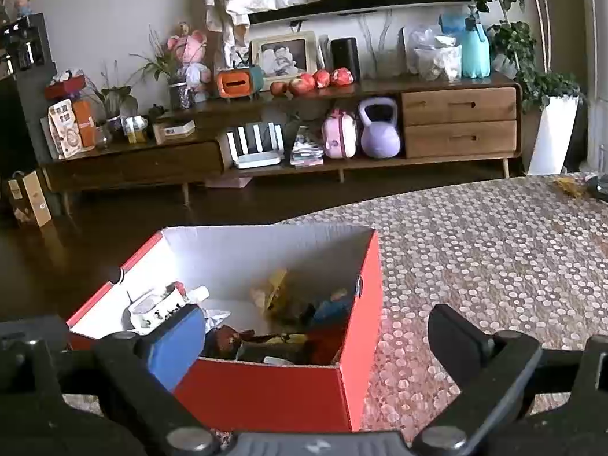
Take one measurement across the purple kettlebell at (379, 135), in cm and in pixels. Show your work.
Actual size: about 26.5 cm
Edge pixels: (376, 97), (382, 158)
Size in the image = sqrt((382 - 376)^2 + (158 - 97)^2) = 61 px
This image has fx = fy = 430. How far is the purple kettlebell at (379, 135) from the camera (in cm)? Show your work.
Depth = focal length * actual size / size in the image = 430 * 26.5 / 61 = 186.8 cm
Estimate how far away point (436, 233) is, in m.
0.64
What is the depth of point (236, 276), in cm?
53.1
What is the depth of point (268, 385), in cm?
30.2
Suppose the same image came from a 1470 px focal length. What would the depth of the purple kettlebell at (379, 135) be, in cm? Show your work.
Depth = focal length * actual size / size in the image = 1470 * 26.5 / 61 = 638.6 cm
